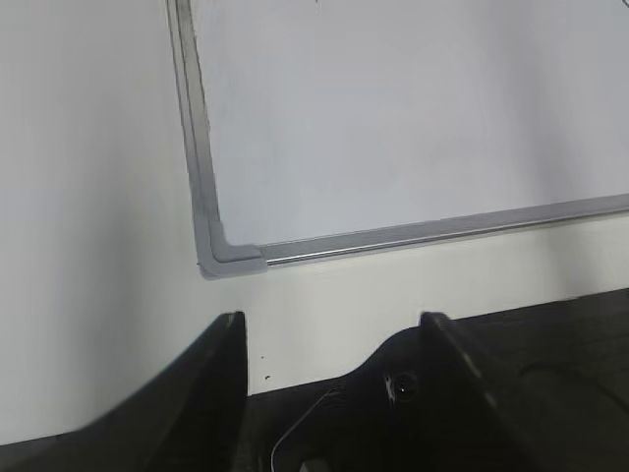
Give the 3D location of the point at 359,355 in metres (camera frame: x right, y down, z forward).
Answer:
(0.033, 0.100, 0.357)

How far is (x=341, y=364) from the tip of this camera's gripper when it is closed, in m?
0.24

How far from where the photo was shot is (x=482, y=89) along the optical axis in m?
0.42

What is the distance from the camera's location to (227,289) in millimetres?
354

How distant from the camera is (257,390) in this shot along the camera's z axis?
341 mm

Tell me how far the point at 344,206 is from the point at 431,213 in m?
0.07

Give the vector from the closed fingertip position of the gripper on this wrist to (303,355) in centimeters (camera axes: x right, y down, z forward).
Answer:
(-1.1, 6.6, 23.1)

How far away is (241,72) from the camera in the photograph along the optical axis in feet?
1.29

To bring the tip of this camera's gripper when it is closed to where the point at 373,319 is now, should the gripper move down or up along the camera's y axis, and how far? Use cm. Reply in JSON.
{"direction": "down", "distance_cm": 4.3}

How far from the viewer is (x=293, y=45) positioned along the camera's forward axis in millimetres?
407

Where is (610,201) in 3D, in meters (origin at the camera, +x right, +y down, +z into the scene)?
(0.253, -0.016, 0.418)

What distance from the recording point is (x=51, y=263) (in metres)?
0.34

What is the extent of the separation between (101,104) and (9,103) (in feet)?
0.21

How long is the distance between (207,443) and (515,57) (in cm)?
44.5

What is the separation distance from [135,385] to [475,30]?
15.85 inches

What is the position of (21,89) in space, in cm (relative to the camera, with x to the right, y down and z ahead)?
(-22.0, -9.7, 36.5)

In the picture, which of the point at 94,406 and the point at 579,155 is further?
the point at 579,155

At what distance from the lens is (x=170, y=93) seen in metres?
0.38

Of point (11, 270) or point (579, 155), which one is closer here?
point (11, 270)

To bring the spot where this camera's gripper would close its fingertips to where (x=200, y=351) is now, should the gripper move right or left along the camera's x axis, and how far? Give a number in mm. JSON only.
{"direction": "left", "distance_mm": 25}

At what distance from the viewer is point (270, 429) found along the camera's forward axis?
1.105 ft

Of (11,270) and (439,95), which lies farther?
(439,95)

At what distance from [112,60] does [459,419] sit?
382mm

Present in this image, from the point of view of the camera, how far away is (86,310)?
0.34 metres

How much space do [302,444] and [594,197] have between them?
0.31 meters
